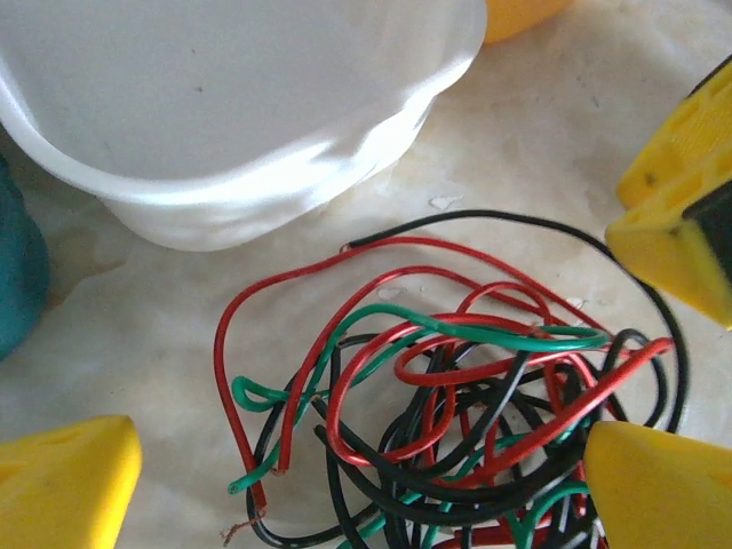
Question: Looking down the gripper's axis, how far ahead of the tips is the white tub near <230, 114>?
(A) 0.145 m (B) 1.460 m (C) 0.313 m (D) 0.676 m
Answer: A

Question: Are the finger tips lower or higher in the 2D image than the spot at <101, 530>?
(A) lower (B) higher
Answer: B

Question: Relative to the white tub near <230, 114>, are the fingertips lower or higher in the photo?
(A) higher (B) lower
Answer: B

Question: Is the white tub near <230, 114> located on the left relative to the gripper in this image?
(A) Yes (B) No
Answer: A

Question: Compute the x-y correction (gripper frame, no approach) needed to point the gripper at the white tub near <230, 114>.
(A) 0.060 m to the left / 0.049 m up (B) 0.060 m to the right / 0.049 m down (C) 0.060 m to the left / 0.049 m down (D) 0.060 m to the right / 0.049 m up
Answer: A

